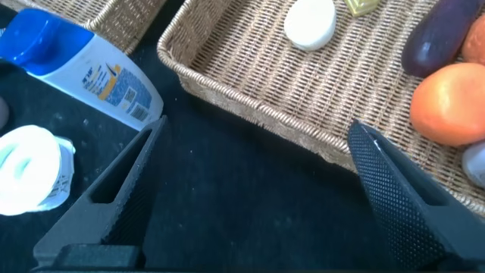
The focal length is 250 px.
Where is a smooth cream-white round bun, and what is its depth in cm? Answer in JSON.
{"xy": [311, 21], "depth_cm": 27.7}
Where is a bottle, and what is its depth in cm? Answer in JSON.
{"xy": [63, 54], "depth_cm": 17.8}
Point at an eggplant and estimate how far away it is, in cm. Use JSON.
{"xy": [436, 37], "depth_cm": 23.5}
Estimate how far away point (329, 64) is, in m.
0.294
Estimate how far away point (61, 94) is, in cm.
35.0
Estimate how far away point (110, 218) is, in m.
0.071
